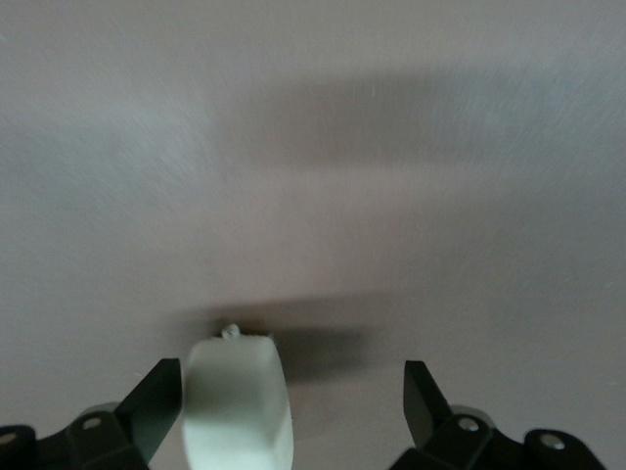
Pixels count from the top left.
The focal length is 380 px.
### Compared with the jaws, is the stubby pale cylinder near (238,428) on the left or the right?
left

